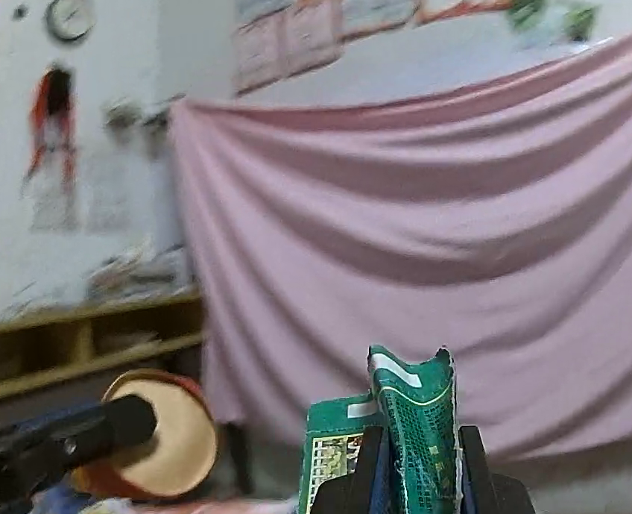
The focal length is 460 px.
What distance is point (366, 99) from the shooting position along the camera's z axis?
4.105 ft

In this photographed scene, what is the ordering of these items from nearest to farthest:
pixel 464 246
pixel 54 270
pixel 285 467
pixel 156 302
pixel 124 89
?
pixel 464 246 < pixel 156 302 < pixel 54 270 < pixel 285 467 < pixel 124 89

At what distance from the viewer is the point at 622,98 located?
34.32 inches

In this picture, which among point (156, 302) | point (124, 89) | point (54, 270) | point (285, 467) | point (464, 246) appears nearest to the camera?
point (464, 246)

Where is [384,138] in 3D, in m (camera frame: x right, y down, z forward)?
(0.166, -0.309, 1.155)

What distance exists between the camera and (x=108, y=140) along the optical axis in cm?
149.6

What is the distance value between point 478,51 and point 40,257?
138.1cm

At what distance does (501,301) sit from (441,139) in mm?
427

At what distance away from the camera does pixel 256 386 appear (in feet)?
4.182

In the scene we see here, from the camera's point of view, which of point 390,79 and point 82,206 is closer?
point 390,79

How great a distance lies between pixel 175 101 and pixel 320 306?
875 millimetres

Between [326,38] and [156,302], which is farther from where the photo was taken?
[326,38]

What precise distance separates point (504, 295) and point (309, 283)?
0.508 meters

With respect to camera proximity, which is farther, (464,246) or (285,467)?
(285,467)

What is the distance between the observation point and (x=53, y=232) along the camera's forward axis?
50.67 inches

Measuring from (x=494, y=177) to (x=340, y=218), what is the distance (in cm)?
40.8

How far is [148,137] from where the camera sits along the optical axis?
1.666 metres

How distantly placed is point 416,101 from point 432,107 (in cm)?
4.6

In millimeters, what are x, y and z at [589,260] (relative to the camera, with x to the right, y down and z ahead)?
(619, -6, 919)

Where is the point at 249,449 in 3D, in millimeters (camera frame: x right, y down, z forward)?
(-247, 636, 1452)

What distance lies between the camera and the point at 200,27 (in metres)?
1.589

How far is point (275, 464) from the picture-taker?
1.403m

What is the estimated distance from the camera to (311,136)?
4.108ft
